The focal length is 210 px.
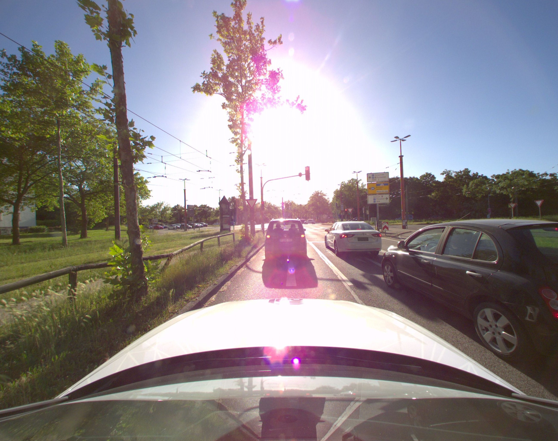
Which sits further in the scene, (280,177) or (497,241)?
(280,177)

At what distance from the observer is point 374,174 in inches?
872

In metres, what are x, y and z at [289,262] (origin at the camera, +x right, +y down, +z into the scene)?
(0.26, 1.56, 7.63)

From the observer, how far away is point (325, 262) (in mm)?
7522

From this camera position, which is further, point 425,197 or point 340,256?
point 425,197

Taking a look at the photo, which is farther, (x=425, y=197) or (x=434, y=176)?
(x=434, y=176)

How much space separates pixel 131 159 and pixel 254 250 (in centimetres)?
695

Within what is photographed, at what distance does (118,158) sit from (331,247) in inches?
395

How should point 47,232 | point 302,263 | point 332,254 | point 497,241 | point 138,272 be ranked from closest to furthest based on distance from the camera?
point 497,241
point 138,272
point 302,263
point 332,254
point 47,232

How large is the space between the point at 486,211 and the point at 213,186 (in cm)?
6977

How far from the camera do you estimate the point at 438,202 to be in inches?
2462

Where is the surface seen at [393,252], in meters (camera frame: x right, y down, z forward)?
(2.42, 0.72, 4.58)

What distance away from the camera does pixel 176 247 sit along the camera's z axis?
41.1 feet

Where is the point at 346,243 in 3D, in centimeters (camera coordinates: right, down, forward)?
(250, 93, 819)

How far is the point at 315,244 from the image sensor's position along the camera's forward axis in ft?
42.8

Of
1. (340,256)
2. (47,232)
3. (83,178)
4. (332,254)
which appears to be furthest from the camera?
(47,232)

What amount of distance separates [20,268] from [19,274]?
98 cm

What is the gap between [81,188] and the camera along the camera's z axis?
2730 centimetres

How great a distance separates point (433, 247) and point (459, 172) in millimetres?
78736

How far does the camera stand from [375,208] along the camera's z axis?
6802 cm

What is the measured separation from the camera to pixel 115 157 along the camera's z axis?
3715 millimetres

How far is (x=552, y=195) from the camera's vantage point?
5058cm

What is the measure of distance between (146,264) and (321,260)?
581cm
